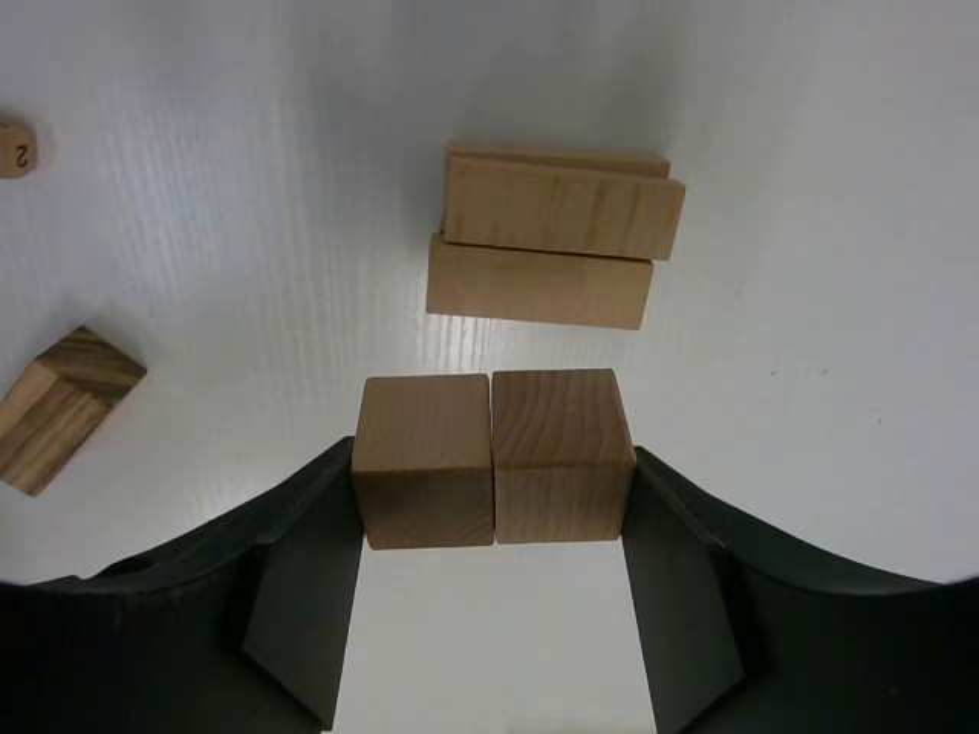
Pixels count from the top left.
Measuring x from the photo's centre, increasing to the left, is the dark-grained rectangular wooden block at (x=72, y=386)'s horizontal error positive or negative? -> positive
When passing the dark-grained rectangular wooden block at (x=72, y=386) over to the tiny cube at (x=419, y=465), does the object travel rightward in the photo? -> yes
